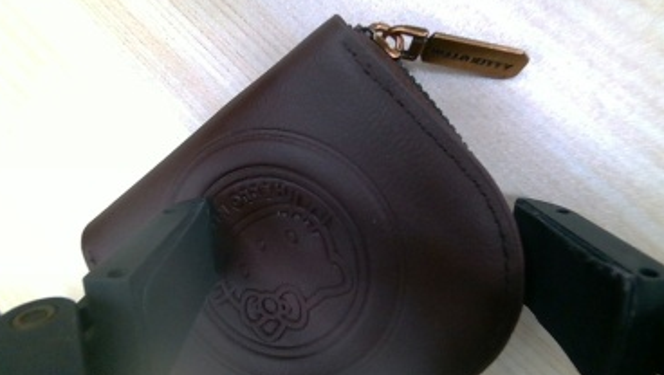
Operator: Which is nearer to us in this shot, point <520, 271> or point <516, 339>? Use a full sentence.
Robot: Comparing point <520, 271> and point <516, 339>, the smaller distance from the camera belongs to point <520, 271>.
Operator: How long would a straight line from point <646, 87> to point <430, 91> be? Use a full sentence.
Robot: Point <646, 87> and point <430, 91> are 4.8 centimetres apart.
Operator: I need to know if point <430, 91> is closer than 20 centimetres to the camera. Answer yes or no.
Robot: yes
Operator: Tell me by how much point <646, 87> is farther from the camera than point <663, 352>. Use a full sentence.
Robot: Measured from the camera, point <646, 87> sits behind point <663, 352> by 3.0 centimetres.
Operator: Determine whether point <376, 291> is positioned at a distance of less than 21 centimetres from the camera. Answer yes or no.
Robot: yes
Operator: Depth to point <468, 36>, please. Use a full sentence.
Robot: Point <468, 36> lies at roughly 9.8 centimetres from the camera.
